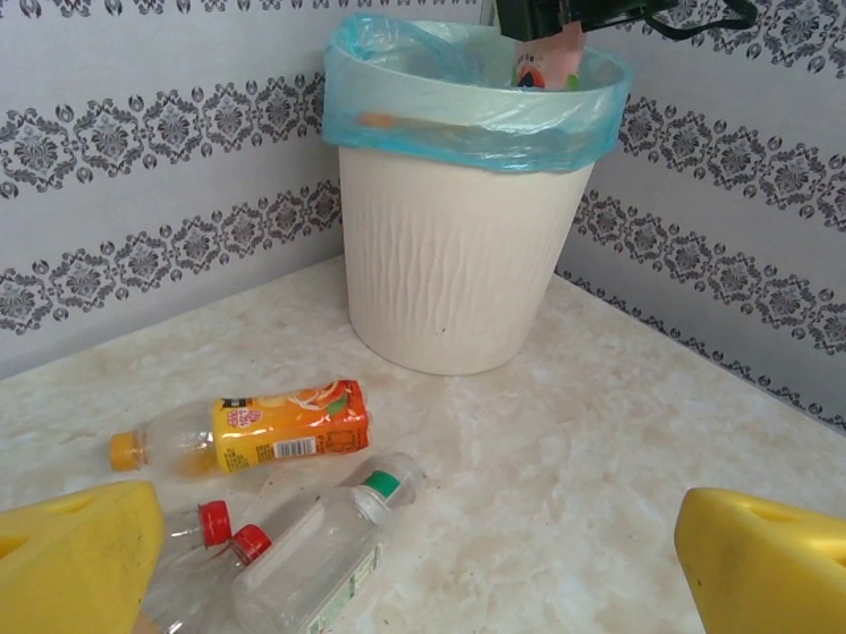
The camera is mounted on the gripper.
In this picture, how far from the camera is the bin in millimetres? Answer: 392 mm.
I'm curious how long the label located at (315,422) is. Give it in millimetres. Answer: 121 mm.
What would you say the width of the label located at (315,422) is in millimetres? Answer: 53 mm.
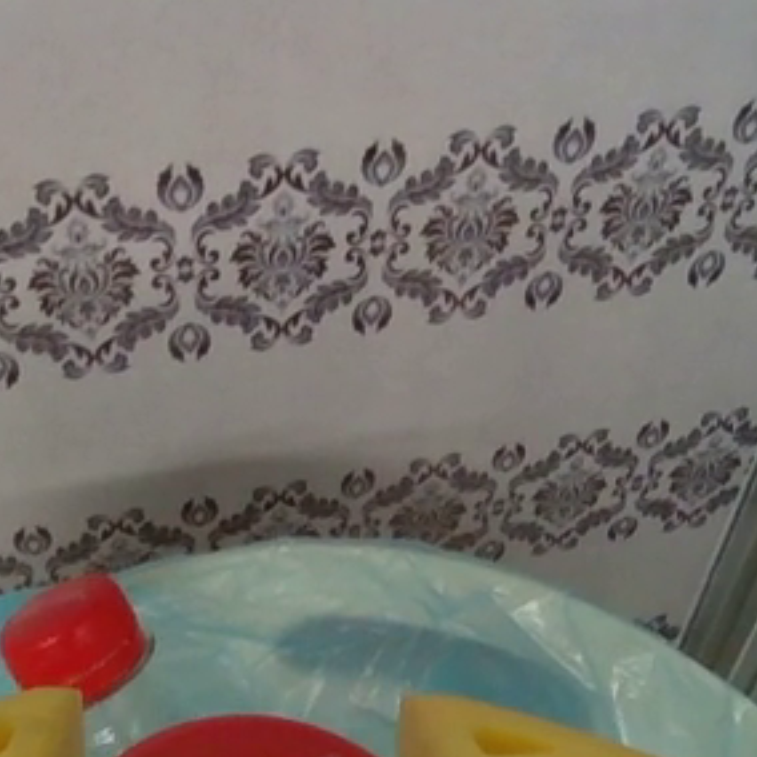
In this picture, how far from the camera is the red cap located at (75,633) in millimetres? Answer: 231 mm.
What would you say the width of the red cap located at (75,633) is in millimetres? Answer: 30 mm.
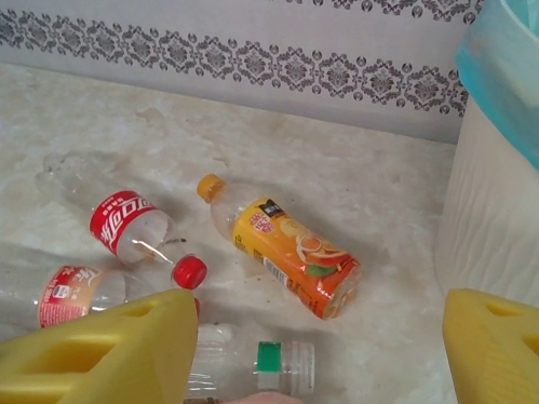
In this picture, how far from the camera is the orange bottle in millimetres? Answer: 383 mm.
What would you say the width of the orange bottle is in millimetres? Answer: 53 mm.
